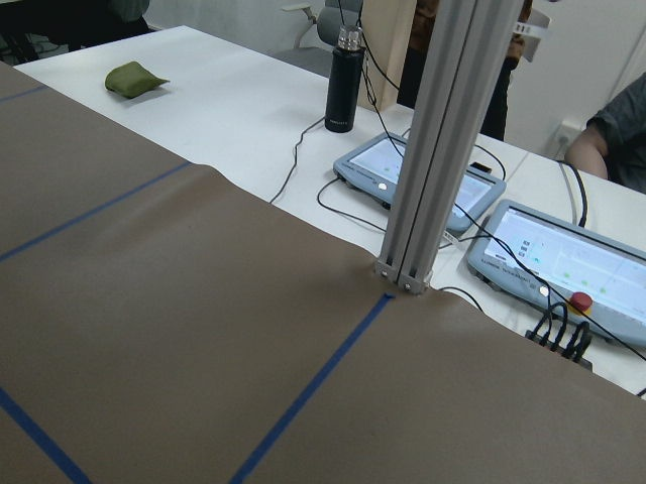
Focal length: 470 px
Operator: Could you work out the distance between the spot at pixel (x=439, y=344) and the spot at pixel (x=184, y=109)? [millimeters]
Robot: It comes to 872 mm.
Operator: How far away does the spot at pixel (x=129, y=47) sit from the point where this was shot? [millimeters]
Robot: Approximately 1384 mm.
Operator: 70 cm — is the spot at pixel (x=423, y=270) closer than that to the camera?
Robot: Yes.
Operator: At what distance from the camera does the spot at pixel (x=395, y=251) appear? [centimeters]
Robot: About 56.2 cm from the camera.
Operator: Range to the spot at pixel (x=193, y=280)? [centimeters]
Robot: I'd say 56.8 cm.
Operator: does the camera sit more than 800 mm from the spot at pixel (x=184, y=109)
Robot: Yes.
